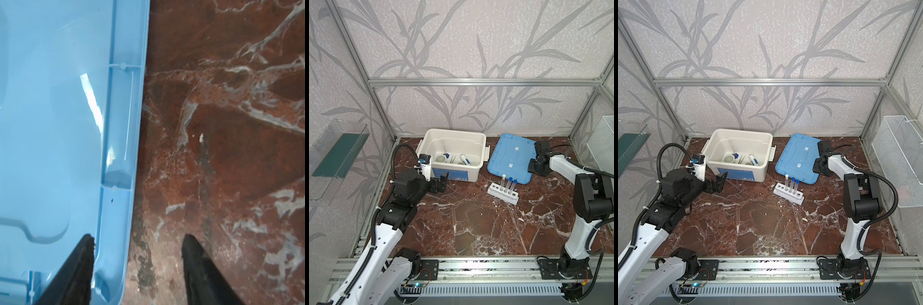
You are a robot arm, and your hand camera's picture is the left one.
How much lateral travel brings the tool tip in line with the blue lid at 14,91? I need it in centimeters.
8.3 to the left
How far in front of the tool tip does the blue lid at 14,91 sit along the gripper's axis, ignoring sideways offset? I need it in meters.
0.074
